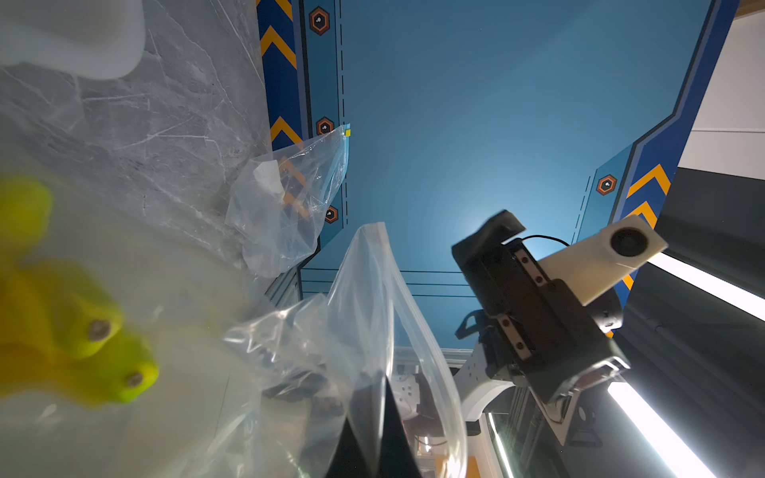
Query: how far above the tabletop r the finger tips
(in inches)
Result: 9.5 inches
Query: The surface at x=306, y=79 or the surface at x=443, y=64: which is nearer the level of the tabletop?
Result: The surface at x=306, y=79
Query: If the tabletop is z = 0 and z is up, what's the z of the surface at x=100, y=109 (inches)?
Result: 0.0 inches
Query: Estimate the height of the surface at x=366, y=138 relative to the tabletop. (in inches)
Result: 7.9 inches
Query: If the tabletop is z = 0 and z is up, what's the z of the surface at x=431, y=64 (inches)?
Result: 13.6 inches
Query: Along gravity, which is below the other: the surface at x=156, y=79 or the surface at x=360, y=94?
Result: The surface at x=156, y=79
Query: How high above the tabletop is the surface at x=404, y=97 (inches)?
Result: 11.4 inches
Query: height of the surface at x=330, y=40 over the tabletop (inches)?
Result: 4.9 inches
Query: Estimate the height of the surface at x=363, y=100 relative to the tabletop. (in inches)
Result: 7.7 inches
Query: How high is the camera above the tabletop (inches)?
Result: 9.6 inches
